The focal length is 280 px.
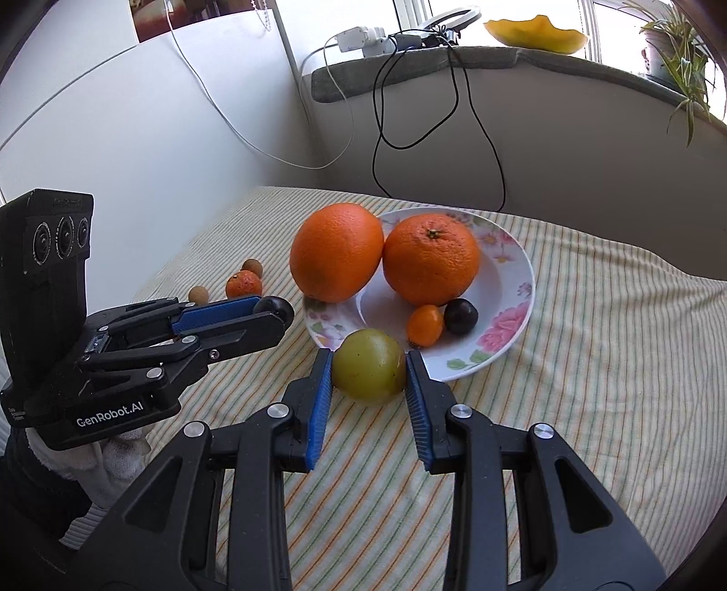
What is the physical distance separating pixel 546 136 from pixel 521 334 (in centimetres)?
34.9

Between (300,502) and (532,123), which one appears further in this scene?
(532,123)

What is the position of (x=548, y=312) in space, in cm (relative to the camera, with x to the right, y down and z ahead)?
(14.5, 2.0, 18.8)

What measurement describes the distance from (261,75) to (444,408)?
0.63 m

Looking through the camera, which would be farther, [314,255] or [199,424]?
[314,255]

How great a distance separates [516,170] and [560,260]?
0.860ft

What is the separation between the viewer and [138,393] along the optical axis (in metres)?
0.07

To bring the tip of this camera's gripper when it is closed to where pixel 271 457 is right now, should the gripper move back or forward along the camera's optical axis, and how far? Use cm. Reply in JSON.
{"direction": "back", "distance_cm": 7.1}

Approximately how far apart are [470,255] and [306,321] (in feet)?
0.40

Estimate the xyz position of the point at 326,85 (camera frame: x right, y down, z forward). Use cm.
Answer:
(-8.0, -41.5, 46.1)

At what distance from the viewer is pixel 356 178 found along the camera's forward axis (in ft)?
2.00

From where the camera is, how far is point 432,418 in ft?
0.25

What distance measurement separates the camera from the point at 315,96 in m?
0.49

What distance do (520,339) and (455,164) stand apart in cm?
38.7

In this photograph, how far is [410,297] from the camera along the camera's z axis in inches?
7.69

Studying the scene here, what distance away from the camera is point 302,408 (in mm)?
80

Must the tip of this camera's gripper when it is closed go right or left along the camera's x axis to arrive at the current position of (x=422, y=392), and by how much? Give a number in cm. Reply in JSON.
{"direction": "right", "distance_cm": 1.8}

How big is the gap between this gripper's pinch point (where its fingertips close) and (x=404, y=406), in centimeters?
6.1

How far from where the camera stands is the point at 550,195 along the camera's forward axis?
0.39 metres

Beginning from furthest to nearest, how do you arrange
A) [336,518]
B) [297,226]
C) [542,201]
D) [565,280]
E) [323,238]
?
[542,201]
[297,226]
[565,280]
[323,238]
[336,518]

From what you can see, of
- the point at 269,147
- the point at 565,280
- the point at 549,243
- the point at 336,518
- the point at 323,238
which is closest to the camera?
the point at 336,518

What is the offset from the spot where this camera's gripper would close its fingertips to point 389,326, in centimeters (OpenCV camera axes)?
(1.7, -0.7, 8.2)

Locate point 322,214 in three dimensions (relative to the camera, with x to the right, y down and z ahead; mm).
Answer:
(-30, -51, 189)

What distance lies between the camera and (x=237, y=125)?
1.421 ft

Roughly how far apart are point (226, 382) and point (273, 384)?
48mm

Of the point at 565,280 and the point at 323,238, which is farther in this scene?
the point at 565,280

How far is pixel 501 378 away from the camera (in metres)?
0.17
